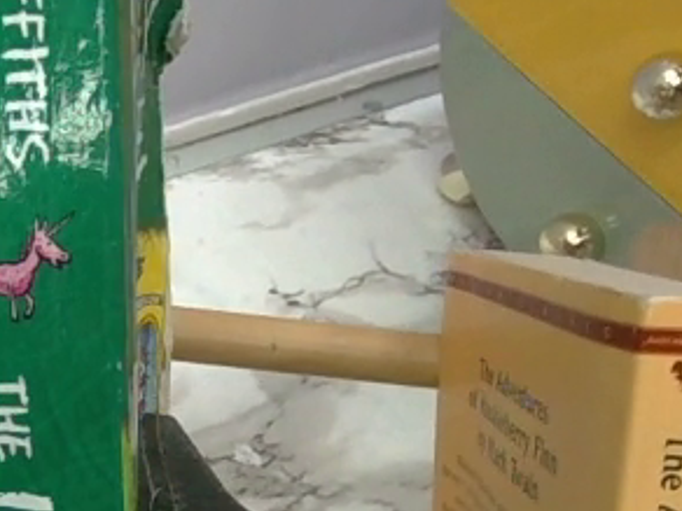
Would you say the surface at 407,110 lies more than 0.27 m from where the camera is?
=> yes
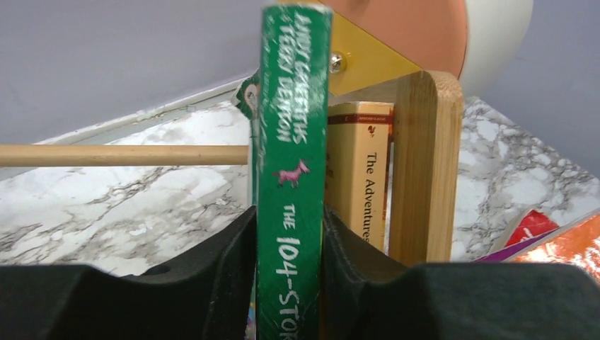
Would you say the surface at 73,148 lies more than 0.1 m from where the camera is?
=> yes
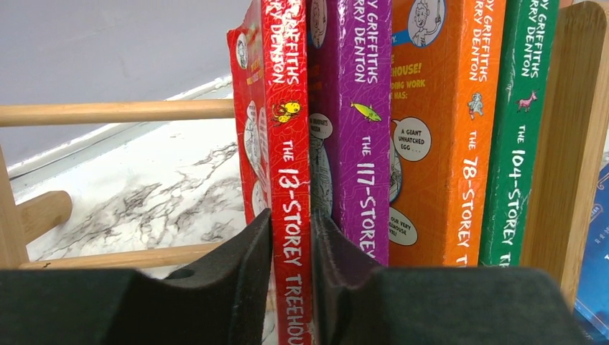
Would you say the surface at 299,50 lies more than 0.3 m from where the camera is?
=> no
